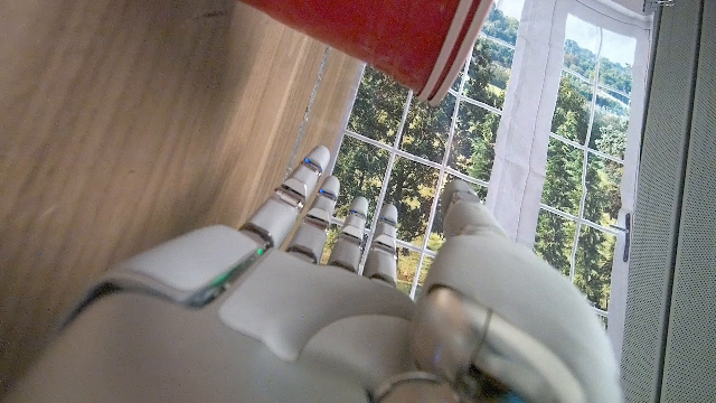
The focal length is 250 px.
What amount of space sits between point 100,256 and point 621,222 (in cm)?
102.7

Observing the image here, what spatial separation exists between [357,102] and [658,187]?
1426 mm

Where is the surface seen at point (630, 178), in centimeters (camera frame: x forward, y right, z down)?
(72.2, 77.3, -8.5)

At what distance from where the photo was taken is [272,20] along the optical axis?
7.65 inches

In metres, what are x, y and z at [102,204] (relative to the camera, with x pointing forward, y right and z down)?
(0.107, -0.111, -0.002)

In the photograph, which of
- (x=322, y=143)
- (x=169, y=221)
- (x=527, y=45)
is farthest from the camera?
(x=527, y=45)

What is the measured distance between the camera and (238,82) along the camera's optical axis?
0.577 feet

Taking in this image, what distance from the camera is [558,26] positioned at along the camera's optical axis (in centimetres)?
75.5

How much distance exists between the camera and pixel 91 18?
8.5 centimetres

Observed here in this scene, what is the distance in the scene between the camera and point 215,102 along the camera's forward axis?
15.9cm

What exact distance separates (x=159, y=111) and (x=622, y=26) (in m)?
1.242

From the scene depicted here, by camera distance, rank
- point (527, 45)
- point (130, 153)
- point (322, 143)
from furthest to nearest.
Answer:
point (527, 45)
point (322, 143)
point (130, 153)

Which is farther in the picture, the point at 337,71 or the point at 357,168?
the point at 357,168

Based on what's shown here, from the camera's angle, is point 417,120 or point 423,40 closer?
point 423,40

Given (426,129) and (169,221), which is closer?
(169,221)

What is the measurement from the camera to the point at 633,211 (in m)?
0.710

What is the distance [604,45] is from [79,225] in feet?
3.901

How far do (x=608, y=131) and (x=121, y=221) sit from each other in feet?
3.454

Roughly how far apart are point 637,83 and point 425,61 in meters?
1.100

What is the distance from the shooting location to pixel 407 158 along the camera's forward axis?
62.8 centimetres

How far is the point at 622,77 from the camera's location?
762mm

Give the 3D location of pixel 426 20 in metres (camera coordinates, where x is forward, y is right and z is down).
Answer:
(0.087, 0.023, -0.061)

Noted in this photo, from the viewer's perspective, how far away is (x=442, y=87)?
0.349 ft
